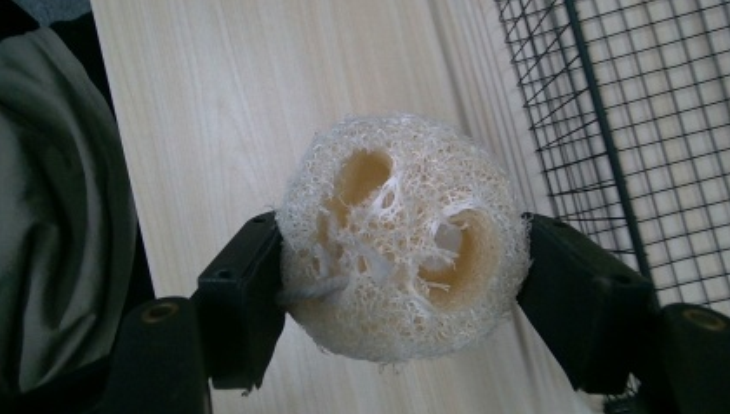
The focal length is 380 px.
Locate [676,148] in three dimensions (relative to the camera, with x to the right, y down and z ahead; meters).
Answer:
(0.173, -0.032, 0.208)

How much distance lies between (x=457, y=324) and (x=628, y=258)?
0.186 meters

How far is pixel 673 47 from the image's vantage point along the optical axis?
20.9 centimetres

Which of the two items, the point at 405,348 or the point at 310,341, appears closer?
the point at 405,348

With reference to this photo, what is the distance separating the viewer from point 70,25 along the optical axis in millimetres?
359

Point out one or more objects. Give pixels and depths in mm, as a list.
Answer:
- loofah sponge [402,237]: 74 mm

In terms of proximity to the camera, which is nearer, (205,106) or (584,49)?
(584,49)

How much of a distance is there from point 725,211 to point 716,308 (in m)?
0.053

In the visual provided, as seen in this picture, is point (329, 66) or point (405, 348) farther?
point (329, 66)

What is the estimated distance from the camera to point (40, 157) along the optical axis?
0.986ft

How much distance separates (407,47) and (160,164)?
16.8 centimetres

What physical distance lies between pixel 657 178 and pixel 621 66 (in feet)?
0.216

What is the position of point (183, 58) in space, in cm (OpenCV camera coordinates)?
(-11.4, -9.4, 23.7)

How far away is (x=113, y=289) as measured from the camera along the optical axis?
31.5 cm

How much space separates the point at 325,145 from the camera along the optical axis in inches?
2.96

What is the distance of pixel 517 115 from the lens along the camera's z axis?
0.217 metres

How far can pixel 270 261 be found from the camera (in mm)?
76

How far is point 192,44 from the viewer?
23.7cm
